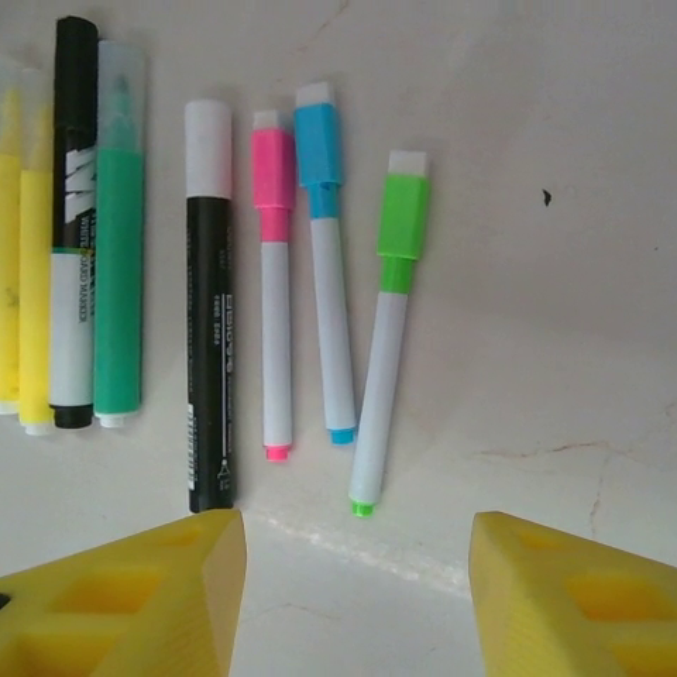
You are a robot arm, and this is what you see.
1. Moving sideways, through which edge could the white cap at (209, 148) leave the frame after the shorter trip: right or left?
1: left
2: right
1
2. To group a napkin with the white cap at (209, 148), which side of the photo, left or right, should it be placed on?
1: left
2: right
1
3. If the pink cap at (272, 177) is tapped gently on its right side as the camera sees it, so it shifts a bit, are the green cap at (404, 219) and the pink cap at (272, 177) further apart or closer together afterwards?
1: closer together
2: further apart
2
